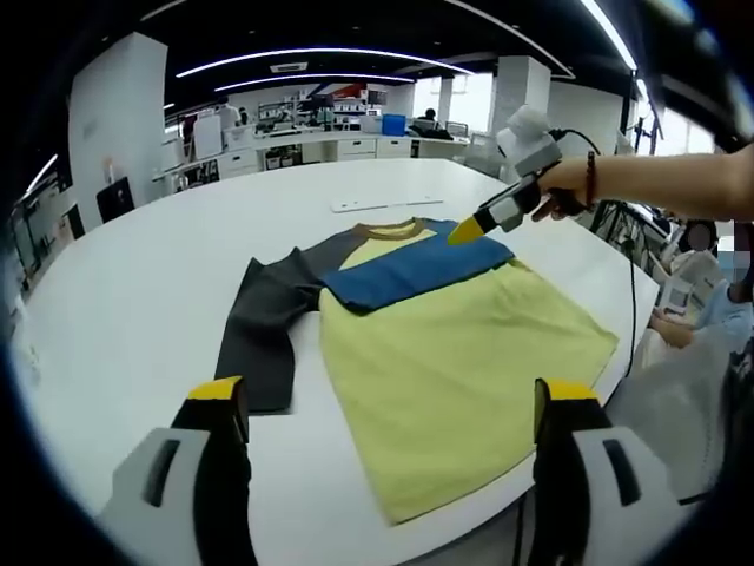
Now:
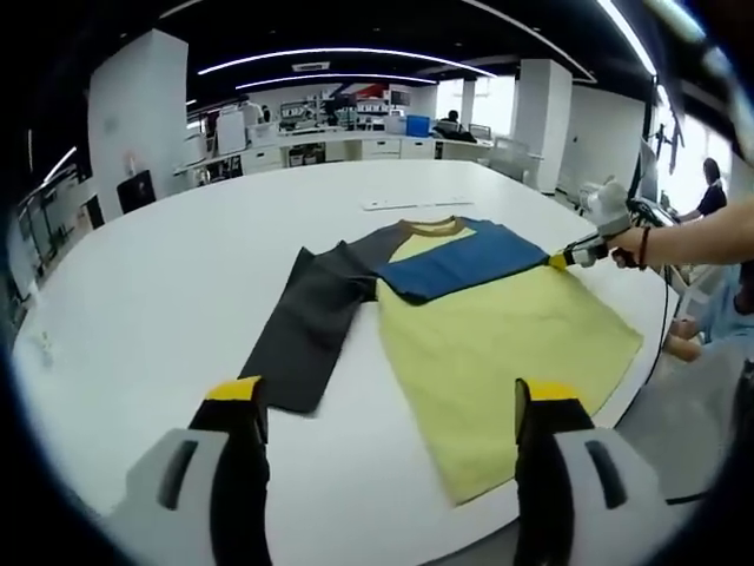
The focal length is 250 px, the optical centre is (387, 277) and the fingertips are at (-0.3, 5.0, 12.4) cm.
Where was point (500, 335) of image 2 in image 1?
[453, 342]
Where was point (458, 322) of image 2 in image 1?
[407, 330]
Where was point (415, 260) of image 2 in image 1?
[366, 266]
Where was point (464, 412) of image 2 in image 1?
[407, 427]
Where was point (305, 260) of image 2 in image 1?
[255, 270]
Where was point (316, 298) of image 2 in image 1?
[264, 309]
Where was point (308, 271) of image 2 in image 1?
[257, 282]
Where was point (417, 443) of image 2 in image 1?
[355, 461]
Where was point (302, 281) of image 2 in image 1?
[251, 291]
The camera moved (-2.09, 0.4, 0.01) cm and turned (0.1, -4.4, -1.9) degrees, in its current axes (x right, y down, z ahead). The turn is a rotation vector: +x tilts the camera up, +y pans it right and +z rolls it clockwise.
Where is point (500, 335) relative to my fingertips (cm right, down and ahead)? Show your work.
Same point in image 1: (453, 342)
Lens distortion: too large to triangulate
Depth by eye ≈ 25.6 cm
Right of the camera ≈ 12.7 cm
Down from the camera ≈ 6.5 cm
Offset = (right, down, depth) - fingertips = (12.7, 6.5, 25.6) - (-0.3, 5.0, 12.4) = (13.0, 1.5, 13.2) cm
Between the fingers? no
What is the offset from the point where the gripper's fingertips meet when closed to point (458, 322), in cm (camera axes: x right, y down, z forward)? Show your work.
Same point in image 1: (407, 330)
Lens distortion: too large to triangulate
Depth by eye ≈ 27.1 cm
Right of the camera ≈ 8.0 cm
Down from the camera ≈ 5.0 cm
Offset = (right, down, depth) - fingertips = (8.0, 5.0, 27.1) - (-0.3, 5.0, 12.4) = (8.3, 0.0, 14.7) cm
Between the fingers? no
